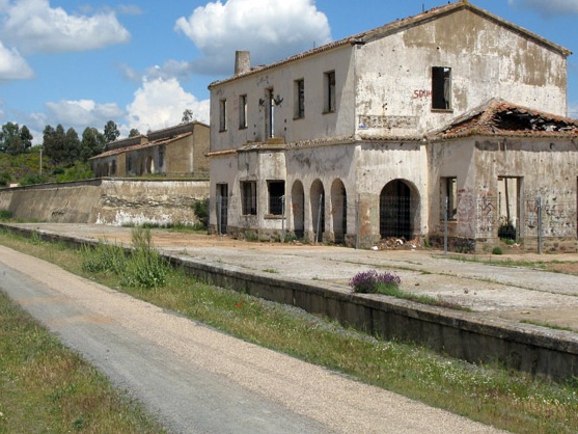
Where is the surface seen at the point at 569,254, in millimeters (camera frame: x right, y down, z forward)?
(8623, 1167, 24619)

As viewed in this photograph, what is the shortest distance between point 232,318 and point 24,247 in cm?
1875

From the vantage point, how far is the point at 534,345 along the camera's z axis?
8.81 meters

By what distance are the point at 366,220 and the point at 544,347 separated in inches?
688

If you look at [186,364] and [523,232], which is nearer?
[186,364]

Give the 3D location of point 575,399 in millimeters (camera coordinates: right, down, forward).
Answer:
(2836, 1805, 7924)

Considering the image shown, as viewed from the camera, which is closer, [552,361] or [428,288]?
[552,361]

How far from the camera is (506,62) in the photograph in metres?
28.2

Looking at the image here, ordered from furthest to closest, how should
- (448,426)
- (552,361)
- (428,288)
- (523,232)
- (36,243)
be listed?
(36,243)
(523,232)
(428,288)
(552,361)
(448,426)

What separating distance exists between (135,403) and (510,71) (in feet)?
77.8

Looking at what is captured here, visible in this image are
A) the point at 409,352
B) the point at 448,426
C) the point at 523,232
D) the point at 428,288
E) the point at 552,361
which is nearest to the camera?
the point at 448,426

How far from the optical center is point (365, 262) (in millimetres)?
20293

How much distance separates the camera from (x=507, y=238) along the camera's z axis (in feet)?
84.5

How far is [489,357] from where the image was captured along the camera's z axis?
953cm

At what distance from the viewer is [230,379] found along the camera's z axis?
869 cm

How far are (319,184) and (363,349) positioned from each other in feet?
61.3

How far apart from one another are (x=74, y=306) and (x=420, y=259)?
10724 mm

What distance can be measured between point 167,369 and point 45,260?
16567mm

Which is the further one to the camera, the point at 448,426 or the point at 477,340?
the point at 477,340

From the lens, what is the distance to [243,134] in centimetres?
3508

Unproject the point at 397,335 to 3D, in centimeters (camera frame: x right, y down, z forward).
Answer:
(155, 169, 1128)

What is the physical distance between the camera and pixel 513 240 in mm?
25131

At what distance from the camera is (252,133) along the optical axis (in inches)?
1347
